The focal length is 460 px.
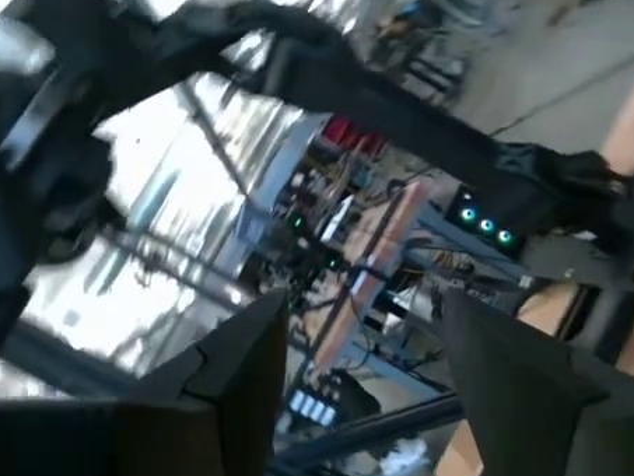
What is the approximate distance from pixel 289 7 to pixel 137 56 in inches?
8.05

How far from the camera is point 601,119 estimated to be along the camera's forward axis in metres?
2.39

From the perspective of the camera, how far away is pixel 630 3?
108.42 inches

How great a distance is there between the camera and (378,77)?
1.361 ft

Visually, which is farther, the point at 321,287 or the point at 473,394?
the point at 321,287

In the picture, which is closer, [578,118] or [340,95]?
[340,95]

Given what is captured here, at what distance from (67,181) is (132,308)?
4220 millimetres

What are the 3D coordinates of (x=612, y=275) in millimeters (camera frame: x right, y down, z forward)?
(284, 36, 427)

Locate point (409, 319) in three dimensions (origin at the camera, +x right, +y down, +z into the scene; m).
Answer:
(0.569, 0.502, 2.787)

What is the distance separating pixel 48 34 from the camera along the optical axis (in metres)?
0.20

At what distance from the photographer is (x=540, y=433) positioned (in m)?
0.07

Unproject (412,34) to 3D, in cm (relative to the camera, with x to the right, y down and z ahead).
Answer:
(110.2, -235.5, 517.4)

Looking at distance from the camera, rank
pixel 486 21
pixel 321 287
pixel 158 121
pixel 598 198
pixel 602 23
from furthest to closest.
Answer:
pixel 486 21 > pixel 158 121 > pixel 602 23 > pixel 321 287 > pixel 598 198

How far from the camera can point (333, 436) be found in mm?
401

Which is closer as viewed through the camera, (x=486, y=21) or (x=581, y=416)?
(x=581, y=416)

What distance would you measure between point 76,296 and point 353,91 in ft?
13.92

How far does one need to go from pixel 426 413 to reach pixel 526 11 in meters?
5.65

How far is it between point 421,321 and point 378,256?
112.7 cm

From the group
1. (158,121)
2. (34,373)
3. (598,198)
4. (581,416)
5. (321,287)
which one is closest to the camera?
(581,416)

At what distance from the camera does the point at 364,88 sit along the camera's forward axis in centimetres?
40.9

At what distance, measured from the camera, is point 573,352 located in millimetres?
72

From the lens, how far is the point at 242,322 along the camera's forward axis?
83 mm

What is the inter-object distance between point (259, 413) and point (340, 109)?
1.233 feet
